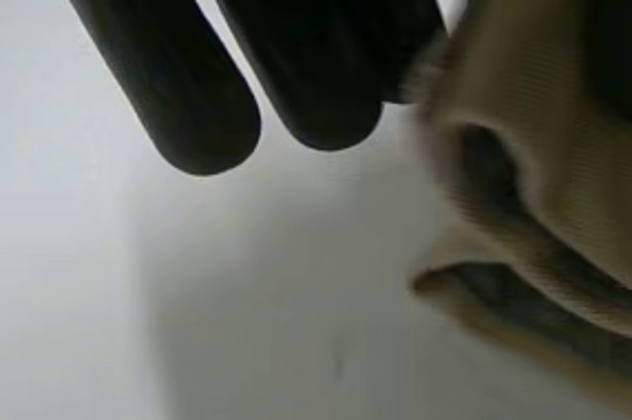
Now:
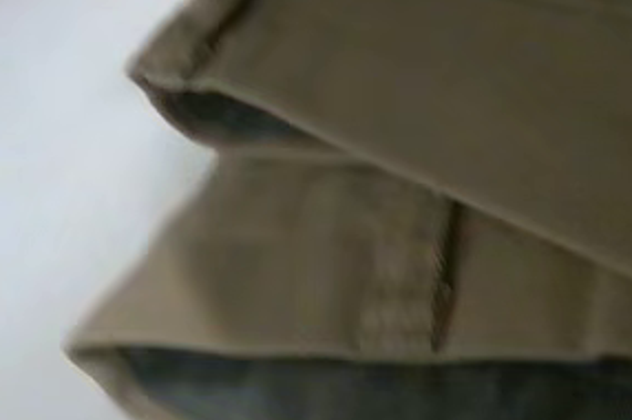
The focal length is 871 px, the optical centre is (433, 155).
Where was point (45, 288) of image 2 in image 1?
[281, 179]
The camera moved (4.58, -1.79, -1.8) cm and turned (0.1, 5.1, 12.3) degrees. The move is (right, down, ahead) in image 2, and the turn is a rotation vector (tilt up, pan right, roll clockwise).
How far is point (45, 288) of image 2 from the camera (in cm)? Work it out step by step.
Same point in image 1: (281, 179)
Lens distortion: small
Without the rotation = (281, 179) rotated by (-0.1, -5.1, -12.3) degrees = (209, 222)
Shift in x = 209 - 45 = 164 px
Pixels from centre = 209 - 433 = -224 px
Depth = (focal length * move right - pixels from centre * move ahead) / shift = (871 * 4.58 - (-224) * (-1.8)) / 164 = (3989.18 - 403.2) / 164 = 3585.98 / 164 = 21.9 cm
